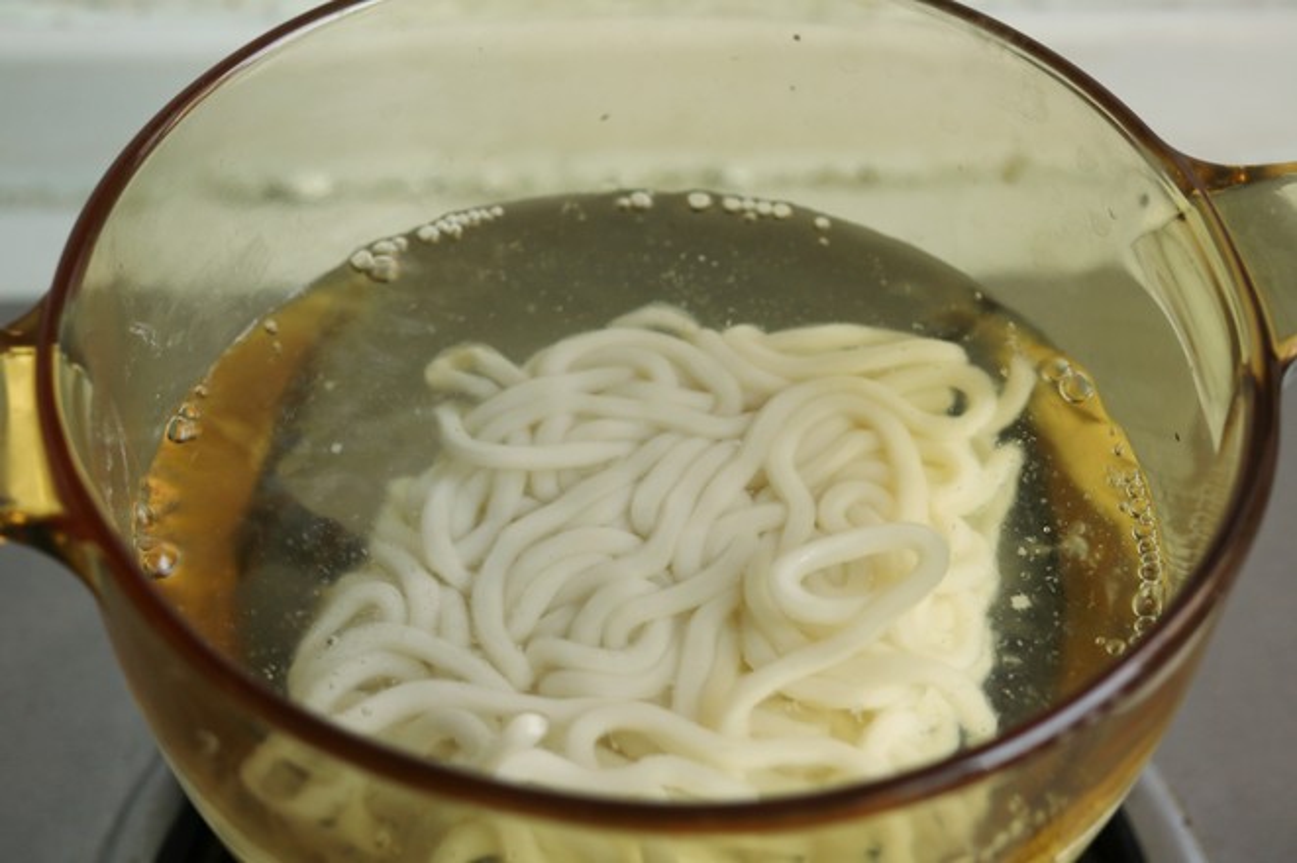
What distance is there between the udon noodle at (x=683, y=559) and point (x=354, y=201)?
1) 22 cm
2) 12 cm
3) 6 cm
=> 2
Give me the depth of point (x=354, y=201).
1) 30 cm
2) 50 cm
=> 2
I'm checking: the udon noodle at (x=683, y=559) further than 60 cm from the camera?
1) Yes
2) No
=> 2
